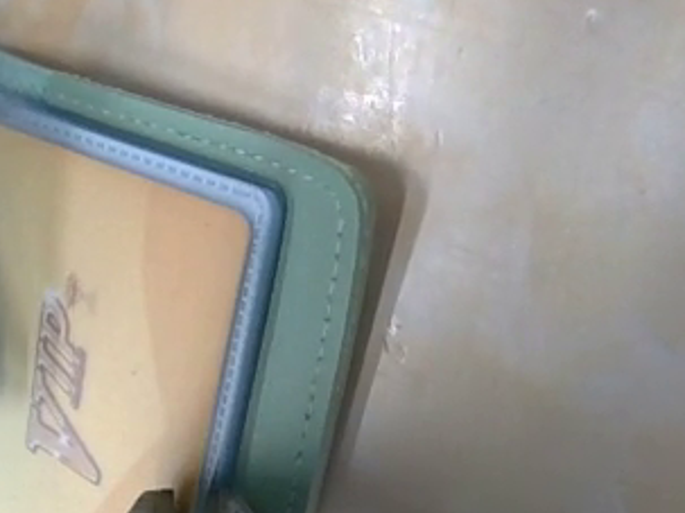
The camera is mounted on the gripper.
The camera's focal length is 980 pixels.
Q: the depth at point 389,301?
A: 0.130m
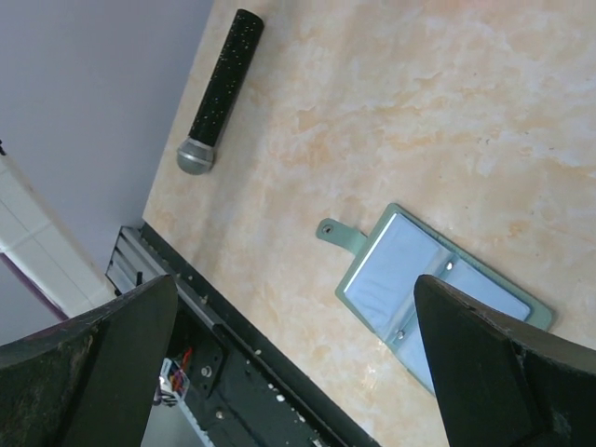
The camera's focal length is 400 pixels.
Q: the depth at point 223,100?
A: 0.554m
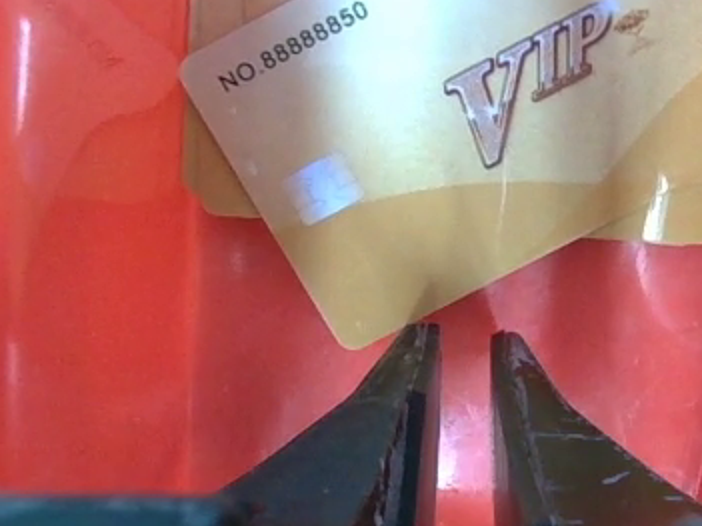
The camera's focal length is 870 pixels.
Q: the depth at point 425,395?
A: 0.118m
